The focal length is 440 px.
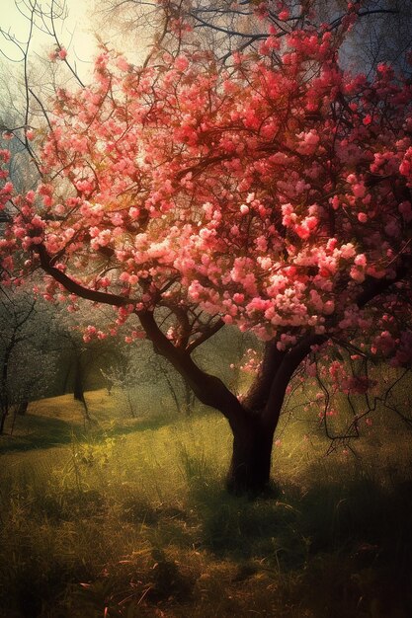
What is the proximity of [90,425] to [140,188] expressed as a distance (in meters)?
15.5

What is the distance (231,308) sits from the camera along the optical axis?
183 inches

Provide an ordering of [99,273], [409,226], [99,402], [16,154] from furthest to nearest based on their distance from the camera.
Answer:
[99,402] → [16,154] → [99,273] → [409,226]

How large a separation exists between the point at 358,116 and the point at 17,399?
61.4ft

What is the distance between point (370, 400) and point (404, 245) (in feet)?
25.0

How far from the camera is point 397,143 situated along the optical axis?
4.51 metres

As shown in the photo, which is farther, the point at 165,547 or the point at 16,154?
the point at 16,154

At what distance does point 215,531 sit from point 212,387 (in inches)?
81.2

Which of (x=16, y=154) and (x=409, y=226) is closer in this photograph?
(x=409, y=226)

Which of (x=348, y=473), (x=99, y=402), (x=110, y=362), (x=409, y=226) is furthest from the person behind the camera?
(x=110, y=362)

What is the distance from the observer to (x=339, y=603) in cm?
373

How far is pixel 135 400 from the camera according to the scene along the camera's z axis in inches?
920

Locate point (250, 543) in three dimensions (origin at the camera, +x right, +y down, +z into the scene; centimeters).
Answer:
(54, 287, 545)

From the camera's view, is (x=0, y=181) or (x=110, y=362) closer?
(x=0, y=181)

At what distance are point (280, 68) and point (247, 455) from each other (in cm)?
557

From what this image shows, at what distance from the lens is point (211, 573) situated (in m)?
4.80

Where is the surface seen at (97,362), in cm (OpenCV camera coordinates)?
(-905, 448, 3703)

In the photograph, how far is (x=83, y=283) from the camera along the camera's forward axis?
771 centimetres

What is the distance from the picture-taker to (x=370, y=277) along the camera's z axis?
554 cm

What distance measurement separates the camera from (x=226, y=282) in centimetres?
478

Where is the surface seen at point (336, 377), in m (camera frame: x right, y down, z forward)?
(2.89, 1.52, 9.84)

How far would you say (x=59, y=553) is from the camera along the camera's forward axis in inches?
190

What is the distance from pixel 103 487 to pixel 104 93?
5.91 metres
